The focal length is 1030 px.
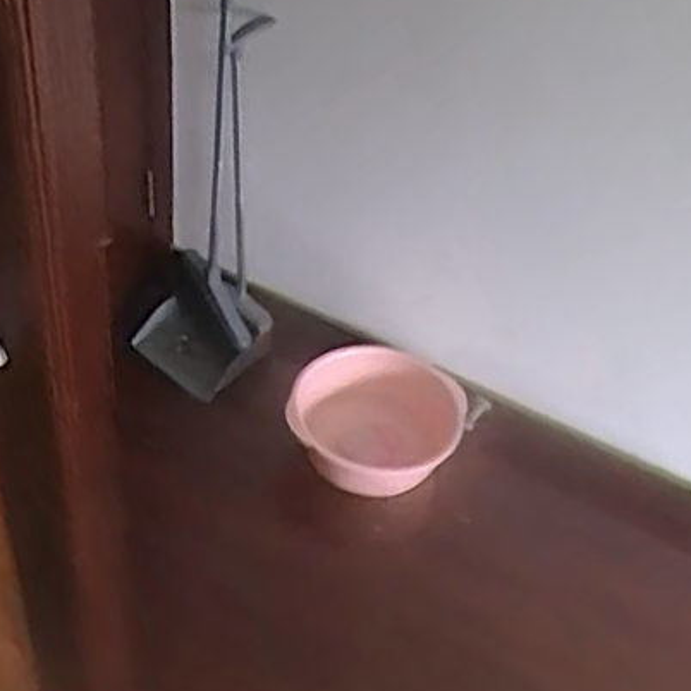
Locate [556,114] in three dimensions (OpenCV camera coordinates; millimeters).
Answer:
(383, -421, 1922)

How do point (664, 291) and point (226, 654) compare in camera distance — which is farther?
point (664, 291)

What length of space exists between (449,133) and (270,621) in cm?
95.9

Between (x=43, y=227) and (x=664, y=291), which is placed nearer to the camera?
(x=43, y=227)

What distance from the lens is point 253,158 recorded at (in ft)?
6.202

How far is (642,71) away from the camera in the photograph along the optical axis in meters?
1.884

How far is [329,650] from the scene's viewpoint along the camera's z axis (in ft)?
6.145

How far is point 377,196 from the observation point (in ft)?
6.462

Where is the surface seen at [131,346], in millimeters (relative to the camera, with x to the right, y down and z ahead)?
(-425, 2, 2036)

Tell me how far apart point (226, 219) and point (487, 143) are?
51.1 centimetres

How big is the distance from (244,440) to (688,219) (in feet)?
3.111

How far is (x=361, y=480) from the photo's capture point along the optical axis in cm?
181.4

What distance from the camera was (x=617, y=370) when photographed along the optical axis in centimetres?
211.5

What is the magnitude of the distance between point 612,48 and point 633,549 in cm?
89.8

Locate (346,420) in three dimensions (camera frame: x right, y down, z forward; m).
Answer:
(0.001, 0.142, 1.962)

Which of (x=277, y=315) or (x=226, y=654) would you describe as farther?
(x=277, y=315)

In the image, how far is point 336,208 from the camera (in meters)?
1.978

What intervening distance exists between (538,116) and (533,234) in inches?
9.07

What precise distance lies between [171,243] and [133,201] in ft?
0.398

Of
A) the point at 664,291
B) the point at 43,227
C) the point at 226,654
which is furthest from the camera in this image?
the point at 664,291

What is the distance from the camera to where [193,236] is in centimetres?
208.7

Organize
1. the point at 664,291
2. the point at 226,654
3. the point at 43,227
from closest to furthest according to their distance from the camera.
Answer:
the point at 43,227 → the point at 226,654 → the point at 664,291

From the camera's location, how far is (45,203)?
716mm
